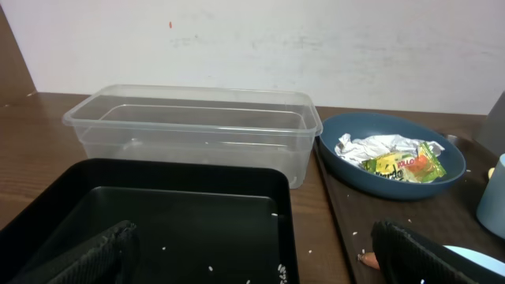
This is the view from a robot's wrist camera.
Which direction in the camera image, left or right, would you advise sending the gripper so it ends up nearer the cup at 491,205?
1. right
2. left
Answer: 1
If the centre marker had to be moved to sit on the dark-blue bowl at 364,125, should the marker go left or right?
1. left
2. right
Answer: 2
